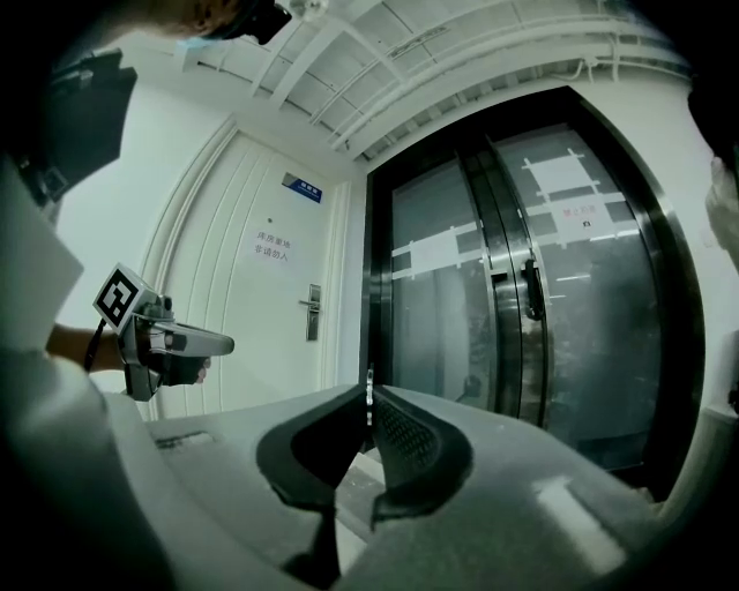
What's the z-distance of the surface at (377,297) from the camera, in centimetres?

roughly 122.3 cm

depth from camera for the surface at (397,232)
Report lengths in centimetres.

roughly 123.5 cm

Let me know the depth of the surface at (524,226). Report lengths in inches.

roughly 25.2 in

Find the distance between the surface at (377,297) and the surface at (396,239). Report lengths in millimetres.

roughly 447 mm

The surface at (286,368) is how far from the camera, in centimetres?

roughly 81.5 cm

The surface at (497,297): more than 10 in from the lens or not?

yep

